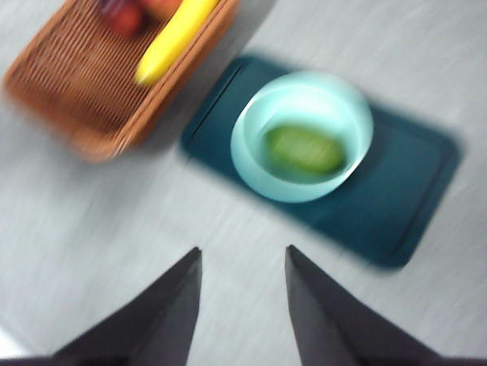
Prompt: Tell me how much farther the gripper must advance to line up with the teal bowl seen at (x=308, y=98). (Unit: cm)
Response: Approx. 25.9 cm.

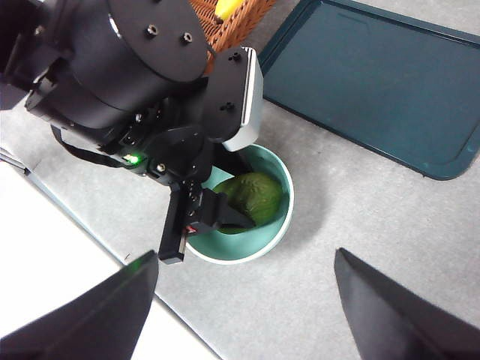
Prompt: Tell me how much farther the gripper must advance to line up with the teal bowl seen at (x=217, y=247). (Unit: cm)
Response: Approx. 18.0 cm.

